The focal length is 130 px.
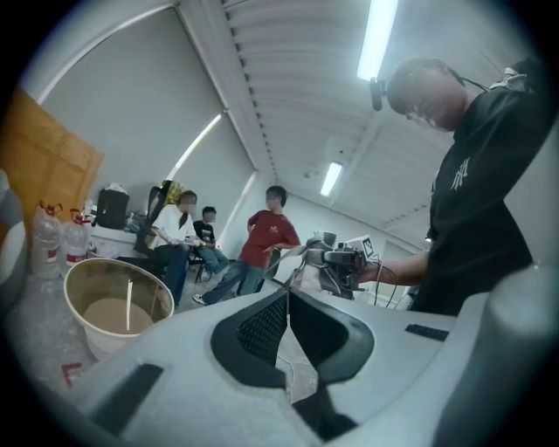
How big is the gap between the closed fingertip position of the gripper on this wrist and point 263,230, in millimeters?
1379

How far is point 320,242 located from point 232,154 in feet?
9.411

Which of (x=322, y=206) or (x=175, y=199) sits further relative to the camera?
(x=322, y=206)

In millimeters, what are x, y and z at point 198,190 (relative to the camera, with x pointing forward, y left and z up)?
(2066, 1491, 587)

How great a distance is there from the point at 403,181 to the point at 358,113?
62.76 inches

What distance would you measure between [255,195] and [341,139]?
2480 millimetres

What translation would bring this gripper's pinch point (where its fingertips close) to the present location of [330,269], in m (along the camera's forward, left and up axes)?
(0.201, -0.112, -0.062)

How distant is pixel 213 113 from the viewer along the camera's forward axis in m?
1.658

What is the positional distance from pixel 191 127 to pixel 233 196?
1741 mm

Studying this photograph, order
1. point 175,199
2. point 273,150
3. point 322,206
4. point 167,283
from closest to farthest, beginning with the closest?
point 167,283
point 175,199
point 273,150
point 322,206

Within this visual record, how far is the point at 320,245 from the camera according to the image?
1.032 feet

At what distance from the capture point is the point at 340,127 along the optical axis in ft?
5.508

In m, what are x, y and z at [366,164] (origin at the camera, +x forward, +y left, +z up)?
(2.131, -1.586, 1.127)

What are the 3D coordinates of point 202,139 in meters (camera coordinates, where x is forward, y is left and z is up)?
(1.727, 1.312, 1.379)

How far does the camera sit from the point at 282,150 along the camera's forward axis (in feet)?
9.287

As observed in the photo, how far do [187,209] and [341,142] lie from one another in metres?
2.584

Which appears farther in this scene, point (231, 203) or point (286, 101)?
point (231, 203)

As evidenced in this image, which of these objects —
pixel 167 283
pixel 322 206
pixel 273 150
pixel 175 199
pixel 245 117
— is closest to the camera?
pixel 167 283

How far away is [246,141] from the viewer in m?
2.479

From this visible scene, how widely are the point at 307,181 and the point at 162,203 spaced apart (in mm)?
3332

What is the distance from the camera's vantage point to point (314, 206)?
4071 mm

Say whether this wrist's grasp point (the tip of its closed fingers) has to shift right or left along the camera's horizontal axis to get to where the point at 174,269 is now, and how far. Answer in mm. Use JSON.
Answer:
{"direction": "left", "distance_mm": 1135}

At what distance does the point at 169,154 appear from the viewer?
136.5 centimetres

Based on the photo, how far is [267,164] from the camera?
3450mm

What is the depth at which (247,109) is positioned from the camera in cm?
187.0

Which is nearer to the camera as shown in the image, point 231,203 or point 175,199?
point 175,199

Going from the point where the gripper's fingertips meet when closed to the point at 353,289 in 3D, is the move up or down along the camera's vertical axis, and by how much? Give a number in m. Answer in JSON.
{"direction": "down", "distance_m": 0.136}
